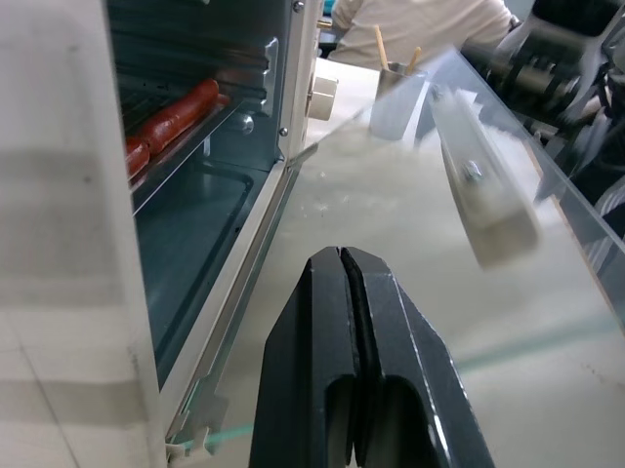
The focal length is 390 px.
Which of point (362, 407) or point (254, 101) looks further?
point (254, 101)

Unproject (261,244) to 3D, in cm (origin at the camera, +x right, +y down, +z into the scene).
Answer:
(-3.5, 0.6, 26.4)

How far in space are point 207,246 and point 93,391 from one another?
0.177 meters

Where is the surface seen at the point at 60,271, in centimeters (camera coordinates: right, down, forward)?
(-4.7, 0.7, 7.1)

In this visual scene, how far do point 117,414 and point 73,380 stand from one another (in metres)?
0.016

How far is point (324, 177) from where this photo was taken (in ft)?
1.309

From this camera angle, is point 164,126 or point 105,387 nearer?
point 105,387

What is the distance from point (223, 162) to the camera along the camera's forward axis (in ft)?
1.132

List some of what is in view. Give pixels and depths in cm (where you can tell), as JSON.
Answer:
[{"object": "shallow silver metal sausage tray", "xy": [210, 122], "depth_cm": 26.0}, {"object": "lowered glass-paned door", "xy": [410, 244]}]

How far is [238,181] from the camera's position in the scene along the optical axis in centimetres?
34.4

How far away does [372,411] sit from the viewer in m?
0.062

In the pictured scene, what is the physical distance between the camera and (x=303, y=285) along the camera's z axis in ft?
0.246

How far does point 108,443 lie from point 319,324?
0.277 feet

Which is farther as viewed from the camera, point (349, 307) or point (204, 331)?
point (204, 331)

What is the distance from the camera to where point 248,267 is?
232 mm

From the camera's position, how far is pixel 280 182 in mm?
337

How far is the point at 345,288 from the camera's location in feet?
0.240
